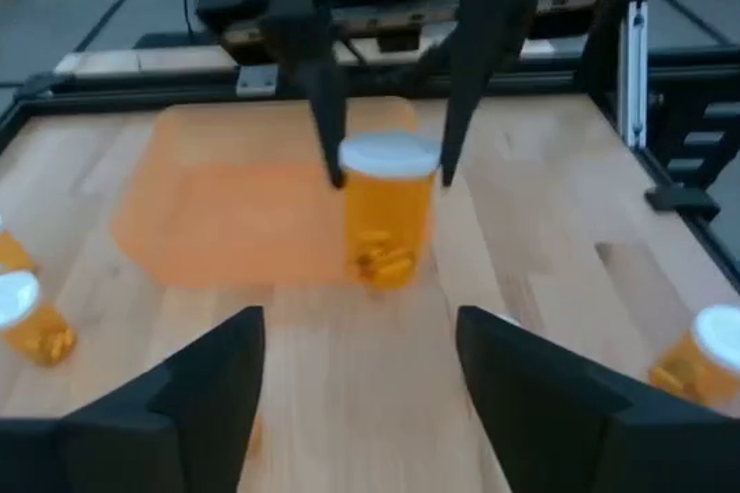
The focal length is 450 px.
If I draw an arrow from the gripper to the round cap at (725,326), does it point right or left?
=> right
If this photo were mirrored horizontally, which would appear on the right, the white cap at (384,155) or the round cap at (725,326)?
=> the white cap
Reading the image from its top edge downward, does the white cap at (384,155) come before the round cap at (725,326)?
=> yes
